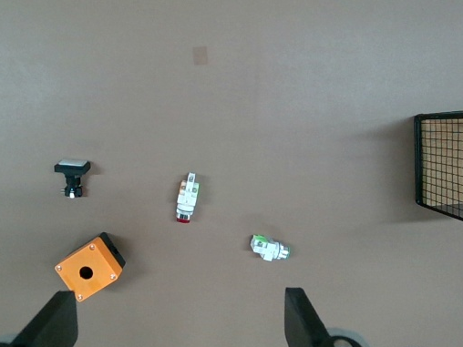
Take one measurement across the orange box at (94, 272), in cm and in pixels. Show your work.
Real span ≈ 7.4 cm
Opposite edges: (79, 248), (104, 287)
Span in pixels = √((104 − 79)² + (287 − 248)²) = 46 px
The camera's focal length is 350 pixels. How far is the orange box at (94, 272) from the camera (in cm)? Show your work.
Distance from the camera = focal length × real span ÷ span in pixels = 350 × 7.4 ÷ 46 = 56.3 cm
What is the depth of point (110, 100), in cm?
59.3
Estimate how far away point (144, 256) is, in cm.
62.5
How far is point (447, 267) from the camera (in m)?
0.631
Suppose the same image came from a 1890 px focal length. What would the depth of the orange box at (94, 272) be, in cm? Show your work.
Distance from the camera = focal length × real span ÷ span in pixels = 1890 × 7.4 ÷ 46 = 304.0 cm
